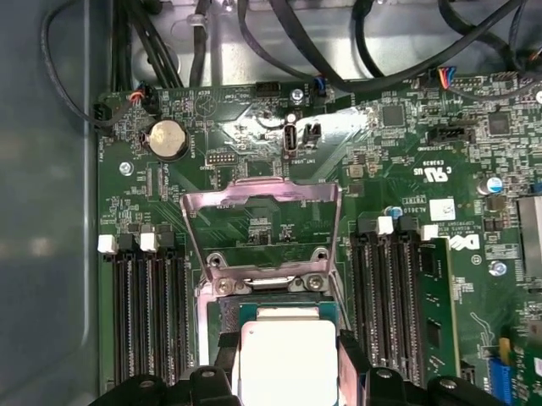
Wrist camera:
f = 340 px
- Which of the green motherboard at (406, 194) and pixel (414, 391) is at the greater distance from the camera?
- the green motherboard at (406, 194)
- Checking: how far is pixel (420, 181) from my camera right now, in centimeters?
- 18.0cm
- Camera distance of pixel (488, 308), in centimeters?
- 17.4cm
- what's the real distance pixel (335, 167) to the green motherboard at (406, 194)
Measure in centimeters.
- 4.1cm
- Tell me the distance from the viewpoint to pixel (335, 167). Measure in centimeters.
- 18.1cm
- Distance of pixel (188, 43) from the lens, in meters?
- 0.205m
